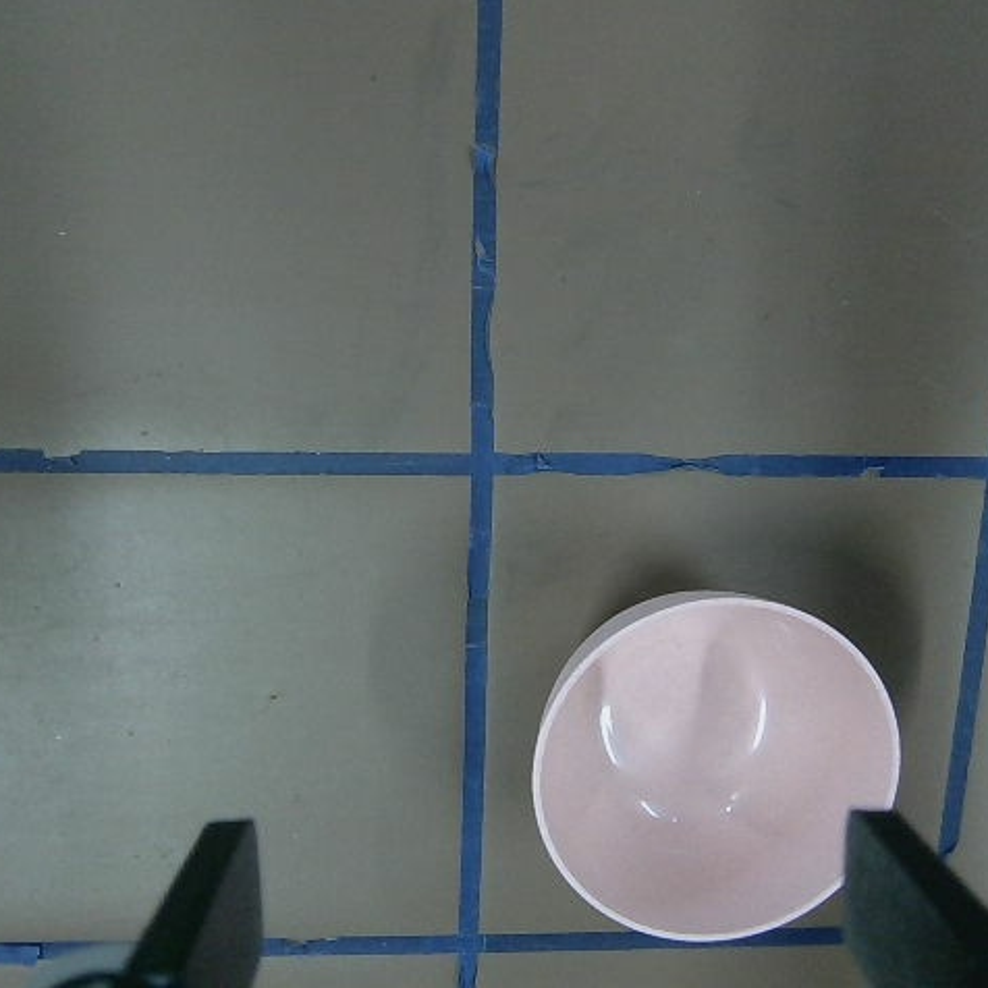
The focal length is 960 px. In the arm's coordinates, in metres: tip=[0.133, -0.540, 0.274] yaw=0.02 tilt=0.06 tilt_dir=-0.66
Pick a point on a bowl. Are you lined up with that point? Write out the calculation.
Bowl: pixel (715, 733)
Going straight down, the gripper lands at: (474, 541)
Offset right in the image ≈ 0.112 m
Offset up in the image ≈ -0.096 m
Image right, in the arm's axes = (cos(yaw), sin(yaw)) = (cos(0.02), sin(0.02)) = (1.000, 0.020)
Image up, in the arm's axes = (-sin(yaw), cos(yaw)) = (-0.020, 1.000)
Move = offset right × image right + offset up × image up = 0.112 × (1.000, 0.020) + (-0.096) × (-0.020, 1.000) = (0.114, -0.094) m
New position = tip + move = (0.133, -0.540) + (0.114, -0.094) = (0.247, -0.634) m
Distance to move = √(0.114² + (-0.094)²) = 0.148 m
Lined up (within 0.02 m)? 0.148 ≥ 0.02, so no
